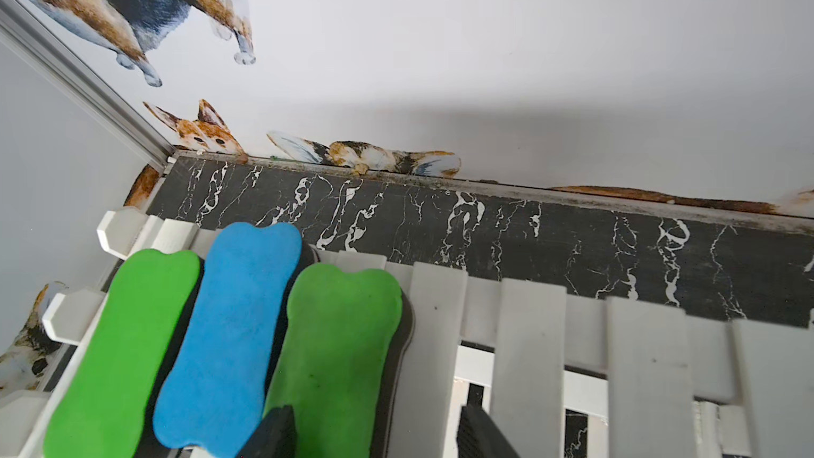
Need depth of the blue eraser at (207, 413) from the camera. Roughly is fine.
I'd estimate 11 cm.

sideways move needed to align with the blue eraser? Roughly is fine.
Around 5 cm left.

